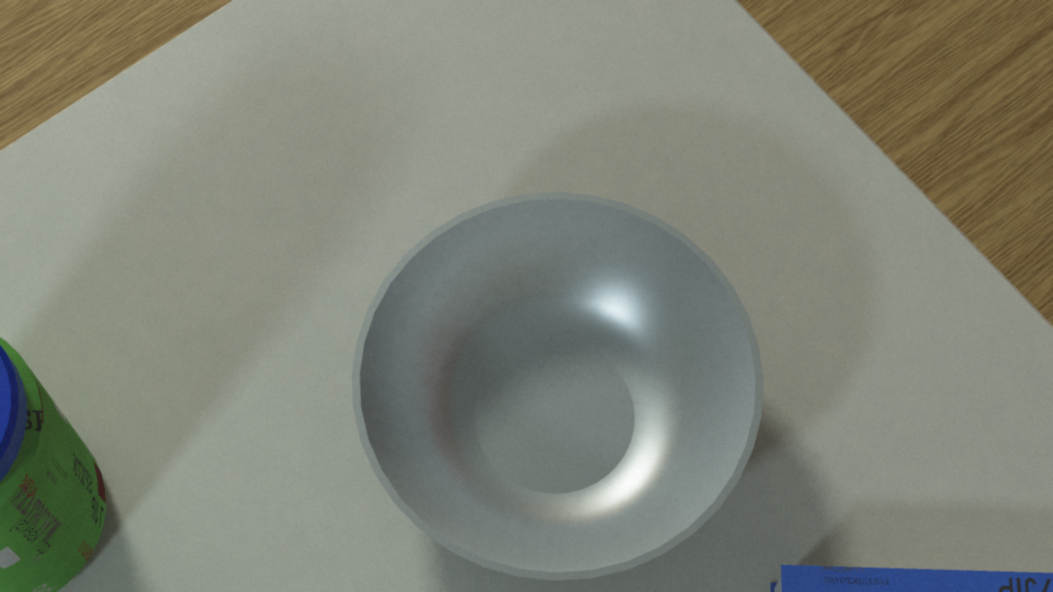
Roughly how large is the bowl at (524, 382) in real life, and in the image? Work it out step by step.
Real span ≈ 15.4 cm
Opposite edges: (353, 365), (761, 406)
Span in the image = √((761 - 353)² + (406 - 365)²) = 410 px
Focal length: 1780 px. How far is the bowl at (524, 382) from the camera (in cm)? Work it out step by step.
Depth = focal length × real span / span in the image = 1780 × 15.4 / 410 = 66.9 cm
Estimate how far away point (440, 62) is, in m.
0.777
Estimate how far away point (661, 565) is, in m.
0.693
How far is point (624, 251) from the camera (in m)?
0.709
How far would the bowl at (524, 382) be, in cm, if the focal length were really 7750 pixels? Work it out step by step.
Depth = focal length × real span / span in the image = 7750 × 15.4 / 410 = 291.1 cm
